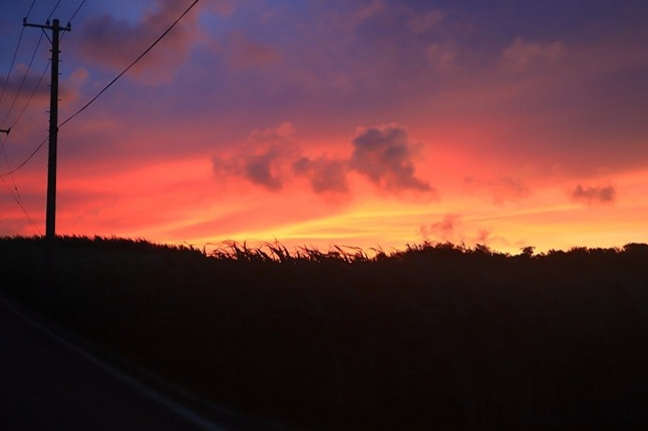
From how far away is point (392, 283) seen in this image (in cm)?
1121

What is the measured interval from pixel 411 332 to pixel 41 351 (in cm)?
788

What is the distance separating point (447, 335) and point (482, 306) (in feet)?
3.12

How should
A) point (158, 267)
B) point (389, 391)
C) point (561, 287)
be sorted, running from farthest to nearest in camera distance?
point (158, 267), point (561, 287), point (389, 391)

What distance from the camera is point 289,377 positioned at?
1040 centimetres

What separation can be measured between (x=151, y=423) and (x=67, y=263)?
1634 cm

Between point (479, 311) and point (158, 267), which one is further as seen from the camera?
point (158, 267)

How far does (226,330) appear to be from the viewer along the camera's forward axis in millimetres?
11554

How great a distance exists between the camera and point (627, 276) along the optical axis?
16501 millimetres

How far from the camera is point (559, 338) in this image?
10.8 m

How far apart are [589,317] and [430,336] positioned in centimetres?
348

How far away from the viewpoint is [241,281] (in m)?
12.3

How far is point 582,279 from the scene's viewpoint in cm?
1506

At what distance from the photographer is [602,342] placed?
1124 centimetres

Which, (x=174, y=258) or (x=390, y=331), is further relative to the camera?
(x=174, y=258)

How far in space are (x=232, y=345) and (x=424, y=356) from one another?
3.41 metres

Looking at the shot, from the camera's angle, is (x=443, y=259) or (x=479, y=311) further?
(x=443, y=259)

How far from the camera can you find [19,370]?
11314 mm

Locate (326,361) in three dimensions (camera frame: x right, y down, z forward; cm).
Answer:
(4, 225, 1020)

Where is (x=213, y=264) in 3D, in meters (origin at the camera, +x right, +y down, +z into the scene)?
(-2.27, 1.00, 13.58)

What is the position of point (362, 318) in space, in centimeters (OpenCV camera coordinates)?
(61, 163, 1043)

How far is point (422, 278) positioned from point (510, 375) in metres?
2.22

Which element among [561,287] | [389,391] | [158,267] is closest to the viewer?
[389,391]
